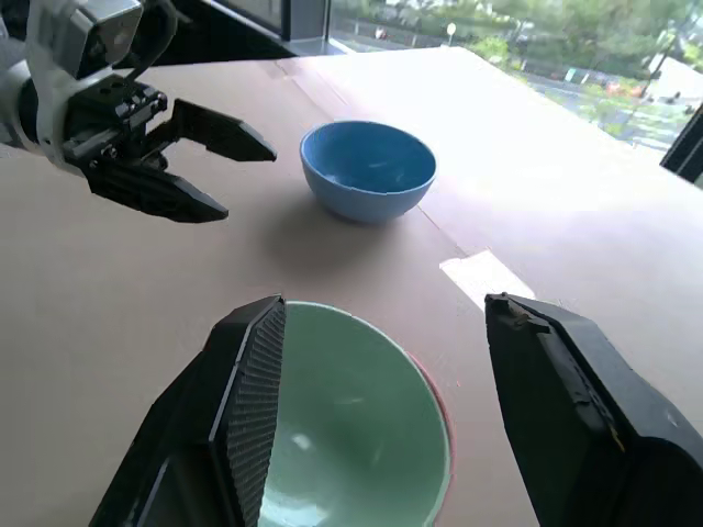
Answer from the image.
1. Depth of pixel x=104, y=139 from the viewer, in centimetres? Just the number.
23.7
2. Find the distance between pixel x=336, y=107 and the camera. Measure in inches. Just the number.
23.7
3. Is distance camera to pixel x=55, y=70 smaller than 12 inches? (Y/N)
Y
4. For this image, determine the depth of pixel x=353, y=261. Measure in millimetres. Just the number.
385
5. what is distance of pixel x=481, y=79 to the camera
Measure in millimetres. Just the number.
757
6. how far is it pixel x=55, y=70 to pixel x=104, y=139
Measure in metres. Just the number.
0.038
